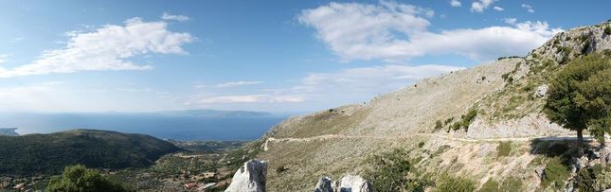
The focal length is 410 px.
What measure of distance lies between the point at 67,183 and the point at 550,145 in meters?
64.8

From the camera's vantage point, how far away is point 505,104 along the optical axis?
7193 centimetres

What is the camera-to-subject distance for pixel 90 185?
60203 mm

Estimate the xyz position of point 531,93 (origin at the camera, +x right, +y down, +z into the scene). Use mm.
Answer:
(37604, -445, 70158)

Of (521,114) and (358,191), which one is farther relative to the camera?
(521,114)

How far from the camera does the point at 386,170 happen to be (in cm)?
4899

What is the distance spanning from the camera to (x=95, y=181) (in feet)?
203

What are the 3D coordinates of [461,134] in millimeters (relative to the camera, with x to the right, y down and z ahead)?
(27138, 6791, 72547)

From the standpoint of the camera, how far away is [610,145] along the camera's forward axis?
3967 centimetres

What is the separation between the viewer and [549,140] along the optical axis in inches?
1890

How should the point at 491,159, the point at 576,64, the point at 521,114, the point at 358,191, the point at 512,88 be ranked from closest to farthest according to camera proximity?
the point at 358,191 < the point at 576,64 < the point at 491,159 < the point at 521,114 < the point at 512,88

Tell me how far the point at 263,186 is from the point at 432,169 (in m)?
38.4

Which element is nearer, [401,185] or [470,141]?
[401,185]

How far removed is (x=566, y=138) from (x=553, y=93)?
9.72 m

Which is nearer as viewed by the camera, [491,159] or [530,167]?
[530,167]

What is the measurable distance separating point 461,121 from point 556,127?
21857 mm

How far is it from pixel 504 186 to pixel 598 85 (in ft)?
44.1

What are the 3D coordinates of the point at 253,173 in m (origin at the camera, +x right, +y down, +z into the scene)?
(-3.92, 5.81, 30.21)

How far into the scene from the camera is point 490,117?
6930 cm

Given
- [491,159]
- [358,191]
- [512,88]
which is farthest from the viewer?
[512,88]

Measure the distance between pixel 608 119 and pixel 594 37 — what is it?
48222mm

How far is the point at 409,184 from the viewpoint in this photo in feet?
167

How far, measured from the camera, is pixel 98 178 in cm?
6312
